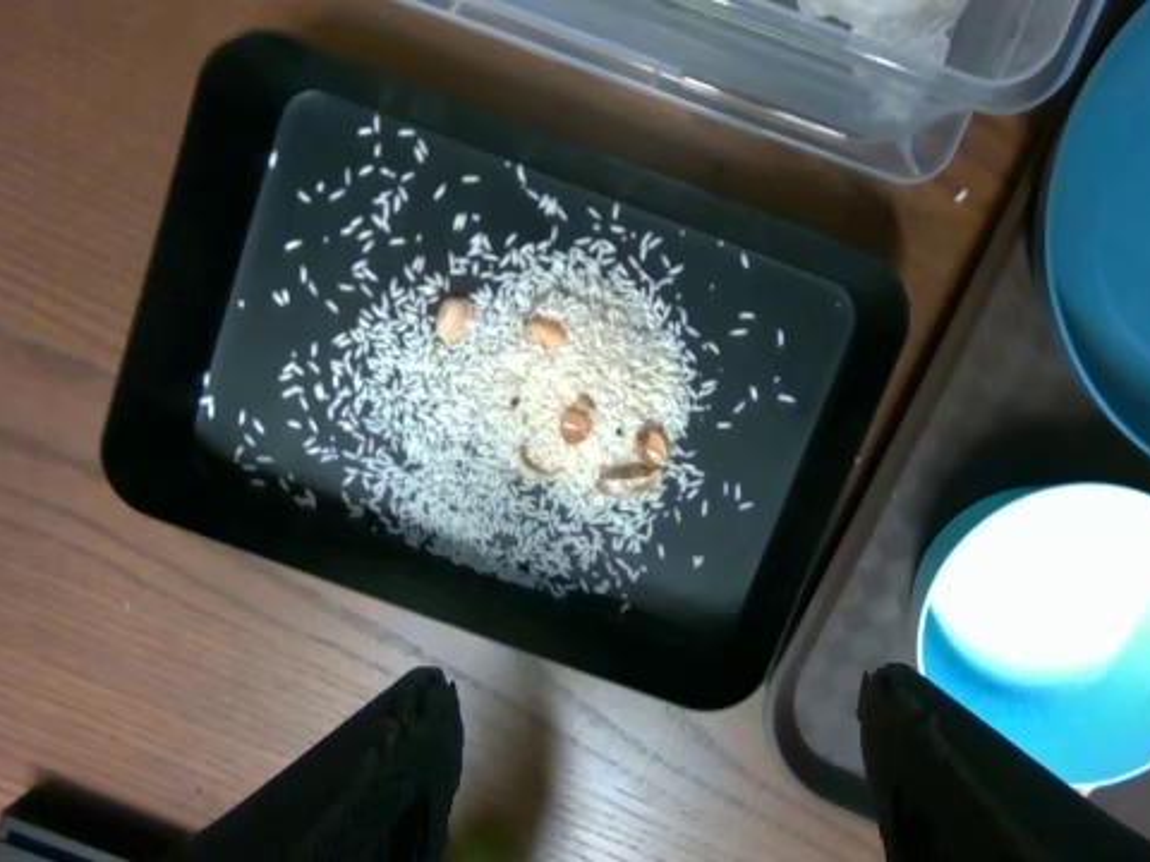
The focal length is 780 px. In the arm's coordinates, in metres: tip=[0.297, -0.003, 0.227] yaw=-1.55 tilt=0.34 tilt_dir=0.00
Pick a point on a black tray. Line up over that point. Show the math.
Black tray: at (686, 645)
Going straight down, the gripper lands at: (646, 450)
Error right in the image ≈ 0.018 m
Error up in the image ≈ -0.085 m
Image right, in the arm's axes = (cos(yaw), sin(yaw)) = (cos(-1.55), sin(-1.55)) = (0.021, -1.000)
Image up, in the arm's axes = (-sin(yaw), cos(yaw)) = (1.000, 0.021)
Move = error right × image right + error up × image up = 0.018 × (0.021, -1.000) + (-0.085) × (1.000, 0.021) = (-0.085, -0.020) m
Goal = tip + move = (0.297, -0.003) + (-0.085, -0.020) = (0.212, -0.023) m
Length of the move = √((-0.085)² + (-0.020)²) = 0.087 m
Lined up already (within 0.02 m)? 0.087 ≥ 0.02, so no
